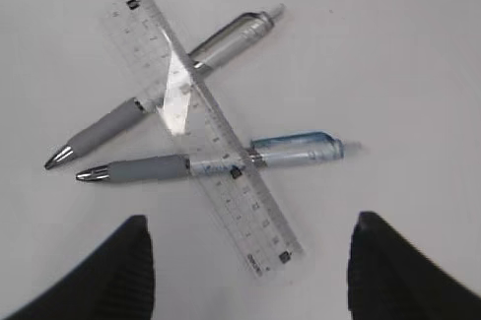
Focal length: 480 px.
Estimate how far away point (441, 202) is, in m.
0.278
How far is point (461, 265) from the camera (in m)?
0.277
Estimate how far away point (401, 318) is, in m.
0.086
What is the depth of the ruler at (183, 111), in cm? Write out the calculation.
Physical size ~ 16.5 cm
Opposite edges: (118, 1), (278, 269)
Size in pixels = sqrt((278 - 118)**2 + (269 - 1)**2) = 312 px
Depth = focal length * physical size / size in pixels = 480 * 16.5 / 312 = 25.4 cm
